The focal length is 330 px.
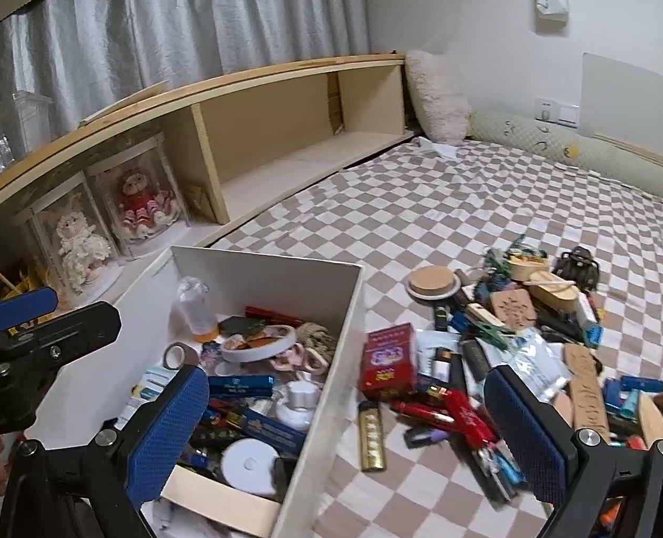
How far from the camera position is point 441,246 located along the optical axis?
0.561 m

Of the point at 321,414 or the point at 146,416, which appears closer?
the point at 146,416

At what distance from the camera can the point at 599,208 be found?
23.78 inches

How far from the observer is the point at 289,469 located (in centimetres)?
22.2

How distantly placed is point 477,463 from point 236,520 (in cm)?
23.0

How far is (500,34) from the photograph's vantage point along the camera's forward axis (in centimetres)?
84.0

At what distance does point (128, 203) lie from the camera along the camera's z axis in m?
0.574

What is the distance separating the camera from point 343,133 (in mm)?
1134

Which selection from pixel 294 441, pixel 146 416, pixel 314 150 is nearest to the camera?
pixel 146 416

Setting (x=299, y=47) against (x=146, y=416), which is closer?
(x=146, y=416)

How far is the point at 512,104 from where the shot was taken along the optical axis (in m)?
0.972

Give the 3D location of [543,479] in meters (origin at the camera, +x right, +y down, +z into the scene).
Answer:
(0.056, 0.057, 0.060)

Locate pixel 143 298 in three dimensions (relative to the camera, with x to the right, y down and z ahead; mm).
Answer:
(-232, 35, 356)

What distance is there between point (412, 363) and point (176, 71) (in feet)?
2.822

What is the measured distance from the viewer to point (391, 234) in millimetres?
598

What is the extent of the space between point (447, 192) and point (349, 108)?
58.0 centimetres

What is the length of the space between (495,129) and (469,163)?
27.3 centimetres

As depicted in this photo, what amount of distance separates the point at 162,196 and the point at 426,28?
115.5cm

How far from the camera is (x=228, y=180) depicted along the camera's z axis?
0.859 m

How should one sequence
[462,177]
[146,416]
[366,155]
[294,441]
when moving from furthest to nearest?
1. [366,155]
2. [462,177]
3. [294,441]
4. [146,416]

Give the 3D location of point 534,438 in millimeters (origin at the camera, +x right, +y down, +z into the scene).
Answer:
(56, 47, 69)

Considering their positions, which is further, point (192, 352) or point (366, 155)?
point (366, 155)

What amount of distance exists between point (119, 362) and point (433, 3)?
1443 mm
